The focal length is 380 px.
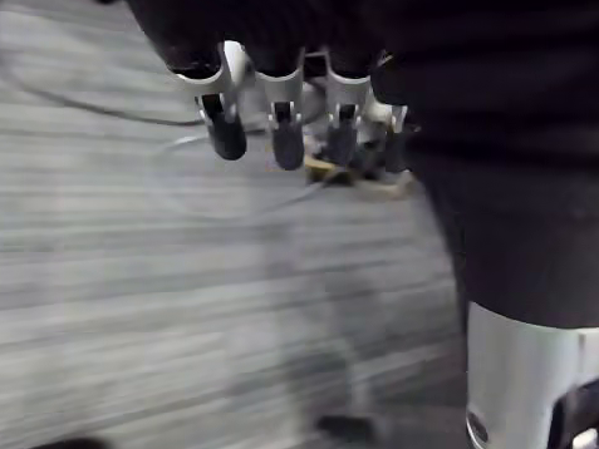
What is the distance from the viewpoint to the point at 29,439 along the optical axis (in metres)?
0.472

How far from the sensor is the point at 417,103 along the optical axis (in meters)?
0.064

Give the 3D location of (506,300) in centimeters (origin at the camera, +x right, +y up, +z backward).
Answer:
(3.8, -1.4, -6.9)

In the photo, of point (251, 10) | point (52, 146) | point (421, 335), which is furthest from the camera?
point (421, 335)

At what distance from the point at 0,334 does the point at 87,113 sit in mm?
373

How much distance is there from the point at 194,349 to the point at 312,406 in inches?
8.54

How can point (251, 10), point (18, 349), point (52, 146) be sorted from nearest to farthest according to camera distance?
1. point (251, 10)
2. point (18, 349)
3. point (52, 146)

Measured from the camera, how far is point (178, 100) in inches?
30.32

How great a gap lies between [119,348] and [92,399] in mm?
70

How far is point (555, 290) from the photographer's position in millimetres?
63

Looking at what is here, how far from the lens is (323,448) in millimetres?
608

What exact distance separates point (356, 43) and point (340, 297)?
68.1cm

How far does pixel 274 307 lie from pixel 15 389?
0.363m

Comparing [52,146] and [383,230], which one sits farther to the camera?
[383,230]

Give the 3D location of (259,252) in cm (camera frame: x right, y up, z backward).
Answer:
(-7.2, -5.3, -70.2)

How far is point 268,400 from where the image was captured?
602mm

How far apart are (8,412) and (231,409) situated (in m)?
0.275

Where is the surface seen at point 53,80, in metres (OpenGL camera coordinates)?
(-0.411, 0.239, -0.685)

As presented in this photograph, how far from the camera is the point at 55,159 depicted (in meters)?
0.629

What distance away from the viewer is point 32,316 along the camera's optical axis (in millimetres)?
527

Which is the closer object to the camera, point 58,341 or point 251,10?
point 251,10

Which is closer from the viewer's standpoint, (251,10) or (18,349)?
(251,10)

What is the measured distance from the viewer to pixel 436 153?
65 mm
